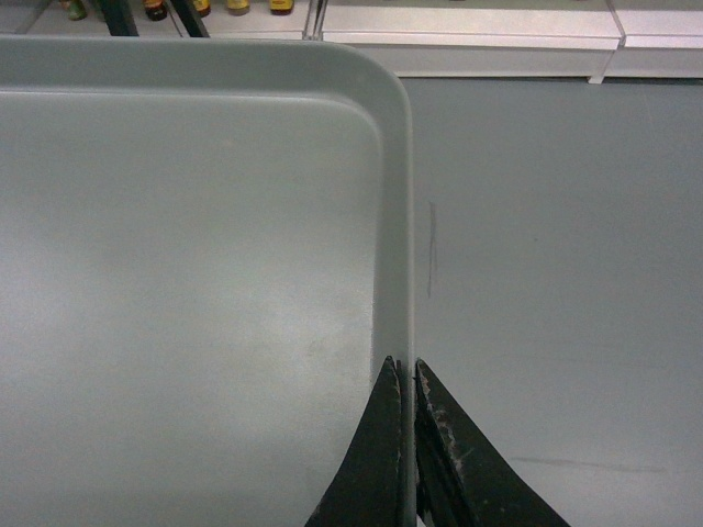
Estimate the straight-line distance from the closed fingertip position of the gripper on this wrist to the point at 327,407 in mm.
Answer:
18

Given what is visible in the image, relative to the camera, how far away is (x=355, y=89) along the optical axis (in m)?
0.15

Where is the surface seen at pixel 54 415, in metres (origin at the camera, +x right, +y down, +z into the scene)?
(-0.071, 0.034, 0.102)

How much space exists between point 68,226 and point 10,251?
0.053ft

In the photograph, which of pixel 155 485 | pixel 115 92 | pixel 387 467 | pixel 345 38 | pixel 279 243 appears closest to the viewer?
pixel 387 467

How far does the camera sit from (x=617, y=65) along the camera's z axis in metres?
1.39

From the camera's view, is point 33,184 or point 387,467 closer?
point 387,467

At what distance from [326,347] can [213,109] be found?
0.10 metres

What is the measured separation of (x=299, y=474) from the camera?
0.10 metres

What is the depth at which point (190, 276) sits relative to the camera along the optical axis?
12.1 centimetres

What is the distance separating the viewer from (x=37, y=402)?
0.339ft

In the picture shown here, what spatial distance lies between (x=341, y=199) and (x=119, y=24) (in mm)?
927

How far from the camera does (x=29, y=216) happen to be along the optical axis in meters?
0.13

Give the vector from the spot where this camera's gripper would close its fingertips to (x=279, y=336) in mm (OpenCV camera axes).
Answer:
(-29, -7, 11)

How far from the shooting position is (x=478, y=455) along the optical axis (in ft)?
0.23

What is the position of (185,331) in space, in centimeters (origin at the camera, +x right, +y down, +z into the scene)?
(-4.5, 1.5, 11.3)

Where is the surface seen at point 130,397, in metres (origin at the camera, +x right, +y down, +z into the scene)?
(-0.055, 0.030, 0.105)

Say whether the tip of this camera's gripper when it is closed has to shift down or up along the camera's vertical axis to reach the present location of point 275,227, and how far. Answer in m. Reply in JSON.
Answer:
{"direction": "up", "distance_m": 0.036}

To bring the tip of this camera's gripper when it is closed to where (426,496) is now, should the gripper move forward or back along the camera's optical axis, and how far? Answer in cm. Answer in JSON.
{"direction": "back", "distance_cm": 2.2}

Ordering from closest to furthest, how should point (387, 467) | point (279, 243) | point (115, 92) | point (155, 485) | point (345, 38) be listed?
point (387, 467) < point (155, 485) < point (279, 243) < point (115, 92) < point (345, 38)

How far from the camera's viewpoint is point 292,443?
99mm

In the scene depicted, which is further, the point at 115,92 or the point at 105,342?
the point at 115,92

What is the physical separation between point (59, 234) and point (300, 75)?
0.09 meters

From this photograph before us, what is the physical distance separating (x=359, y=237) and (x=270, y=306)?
3.2cm

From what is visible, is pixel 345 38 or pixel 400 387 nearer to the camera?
pixel 400 387

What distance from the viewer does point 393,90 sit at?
137 mm

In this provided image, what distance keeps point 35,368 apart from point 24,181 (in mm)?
65
